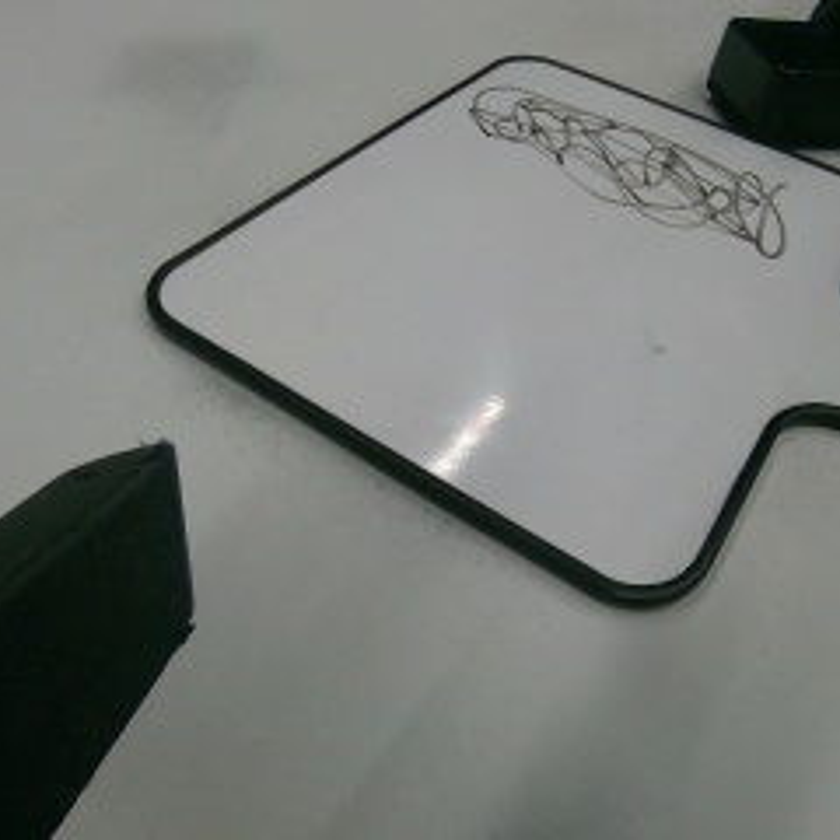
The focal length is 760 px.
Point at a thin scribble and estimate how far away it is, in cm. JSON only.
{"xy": [628, 166], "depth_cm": 26.7}
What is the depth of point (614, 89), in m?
0.303
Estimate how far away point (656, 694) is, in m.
0.149
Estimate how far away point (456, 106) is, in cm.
28.5
